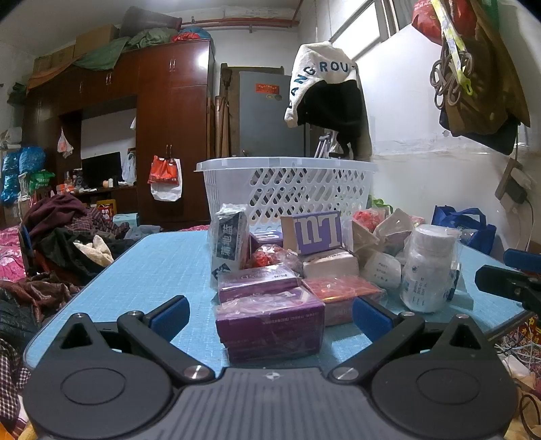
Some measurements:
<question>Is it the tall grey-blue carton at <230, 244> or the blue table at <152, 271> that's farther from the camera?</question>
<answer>the blue table</answer>
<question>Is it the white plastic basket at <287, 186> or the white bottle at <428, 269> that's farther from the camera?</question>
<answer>the white plastic basket</answer>
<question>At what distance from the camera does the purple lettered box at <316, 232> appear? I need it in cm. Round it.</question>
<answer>24 cm</answer>
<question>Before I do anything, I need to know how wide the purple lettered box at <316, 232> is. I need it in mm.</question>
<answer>39 mm</answer>
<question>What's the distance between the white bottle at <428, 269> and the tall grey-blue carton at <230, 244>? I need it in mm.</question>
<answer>171 mm</answer>
